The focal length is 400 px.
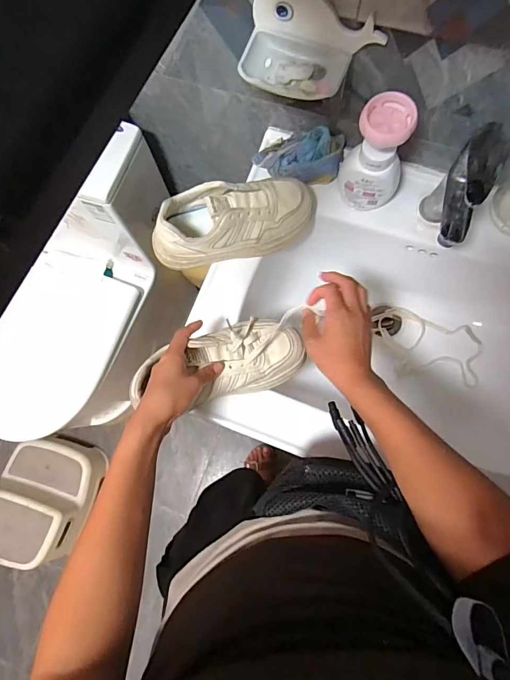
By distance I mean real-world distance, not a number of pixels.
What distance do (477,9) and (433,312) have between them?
42.7 centimetres

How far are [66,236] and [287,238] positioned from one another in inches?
23.50

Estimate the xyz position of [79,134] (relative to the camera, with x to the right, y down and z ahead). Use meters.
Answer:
(-0.103, -0.120, 0.229)

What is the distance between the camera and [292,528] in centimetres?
38.1

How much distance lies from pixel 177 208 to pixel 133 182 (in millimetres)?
244

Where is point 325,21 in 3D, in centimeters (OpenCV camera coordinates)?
(8.1, -36.6, 46.0)

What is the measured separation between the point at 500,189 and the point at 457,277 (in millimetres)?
154

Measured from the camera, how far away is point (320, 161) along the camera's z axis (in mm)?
591

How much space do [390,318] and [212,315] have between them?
332 mm

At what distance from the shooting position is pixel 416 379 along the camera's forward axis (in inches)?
27.31

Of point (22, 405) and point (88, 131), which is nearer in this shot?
point (88, 131)

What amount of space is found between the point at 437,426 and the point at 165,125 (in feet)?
2.336

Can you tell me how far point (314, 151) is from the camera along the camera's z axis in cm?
58.6

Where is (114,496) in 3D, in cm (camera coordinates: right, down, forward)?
(-13.2, 14.7, 37.2)

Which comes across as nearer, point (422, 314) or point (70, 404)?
point (422, 314)

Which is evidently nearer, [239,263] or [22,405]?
[239,263]

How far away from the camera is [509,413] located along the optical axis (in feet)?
2.028

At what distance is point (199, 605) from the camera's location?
33.0 centimetres

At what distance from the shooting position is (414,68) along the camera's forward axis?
18.96 inches

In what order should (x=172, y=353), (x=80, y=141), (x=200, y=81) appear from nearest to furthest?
(x=80, y=141), (x=172, y=353), (x=200, y=81)

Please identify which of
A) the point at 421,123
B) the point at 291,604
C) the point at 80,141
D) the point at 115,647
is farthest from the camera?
the point at 421,123

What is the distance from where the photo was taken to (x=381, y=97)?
18.78 inches

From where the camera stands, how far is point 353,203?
61.5 centimetres
